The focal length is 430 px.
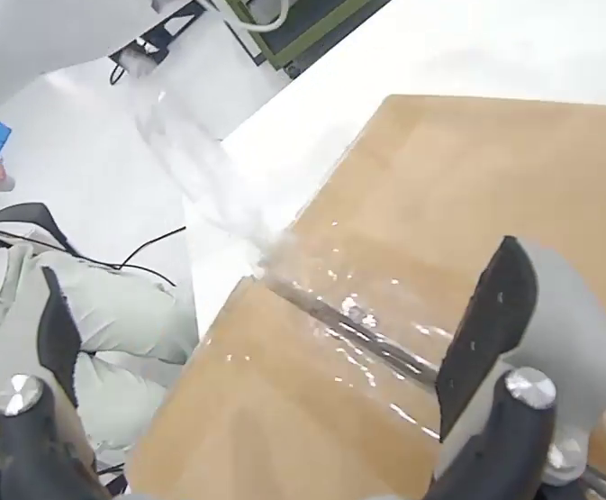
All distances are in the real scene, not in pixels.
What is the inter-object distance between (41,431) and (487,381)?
7.9 centimetres

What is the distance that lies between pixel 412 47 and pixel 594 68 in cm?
21.2

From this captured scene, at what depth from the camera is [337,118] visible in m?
0.526

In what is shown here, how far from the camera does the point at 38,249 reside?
2.819 ft

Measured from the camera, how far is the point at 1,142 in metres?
4.028

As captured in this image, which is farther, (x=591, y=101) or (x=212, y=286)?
(x=212, y=286)

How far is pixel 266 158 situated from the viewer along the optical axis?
0.574 metres

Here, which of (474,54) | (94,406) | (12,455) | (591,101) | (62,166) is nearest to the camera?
(12,455)

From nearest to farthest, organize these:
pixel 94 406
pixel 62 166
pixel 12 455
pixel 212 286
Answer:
pixel 12 455
pixel 212 286
pixel 94 406
pixel 62 166

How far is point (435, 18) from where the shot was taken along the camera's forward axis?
508 millimetres

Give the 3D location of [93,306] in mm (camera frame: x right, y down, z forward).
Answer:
(-404, 112, 788)

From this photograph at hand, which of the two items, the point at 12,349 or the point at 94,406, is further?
the point at 94,406

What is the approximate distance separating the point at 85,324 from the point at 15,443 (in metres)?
0.814

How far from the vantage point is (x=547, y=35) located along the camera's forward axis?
0.395 metres

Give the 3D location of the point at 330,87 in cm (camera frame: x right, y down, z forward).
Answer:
(3.0, -21.0, 57.0)

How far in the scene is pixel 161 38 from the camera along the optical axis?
10.319 feet

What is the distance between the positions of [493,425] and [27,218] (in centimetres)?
111.9

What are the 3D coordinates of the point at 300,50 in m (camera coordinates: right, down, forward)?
(-0.028, -0.807, 1.764)

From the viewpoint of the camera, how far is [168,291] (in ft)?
2.784

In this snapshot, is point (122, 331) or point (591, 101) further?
point (122, 331)

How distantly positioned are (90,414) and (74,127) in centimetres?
325.1

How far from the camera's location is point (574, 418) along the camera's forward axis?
0.259 feet

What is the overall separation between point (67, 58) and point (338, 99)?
0.312m
